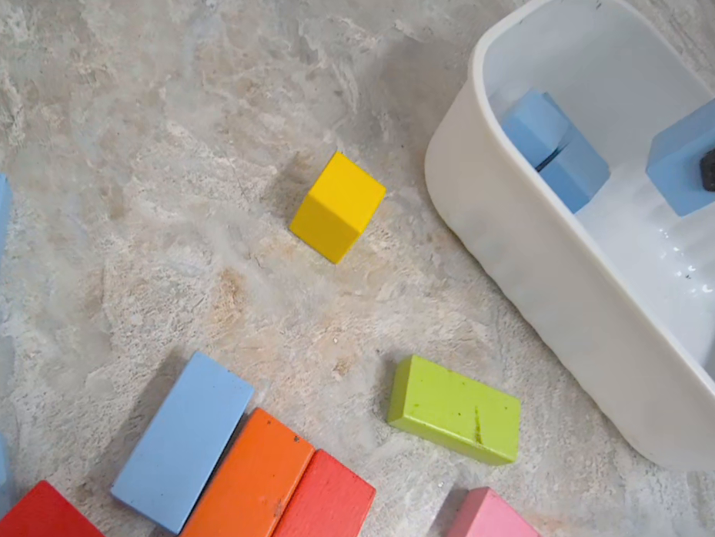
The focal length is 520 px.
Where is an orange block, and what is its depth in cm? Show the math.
Location: (242, 505)
Endpoints: (212, 482), (278, 520)
Size in the image = sqrt((278 - 212)^2 + (520 - 482)^2) = 76 px
Actual size: about 2.8 cm
Depth = focal length * actual size / size in the image = 520 * 2.8 / 76 = 19.2 cm
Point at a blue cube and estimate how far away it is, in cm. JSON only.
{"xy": [678, 149], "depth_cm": 23.9}
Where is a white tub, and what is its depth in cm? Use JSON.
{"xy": [709, 315], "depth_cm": 32.6}
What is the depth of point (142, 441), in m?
0.183
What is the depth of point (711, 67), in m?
0.434
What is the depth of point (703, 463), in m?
0.241
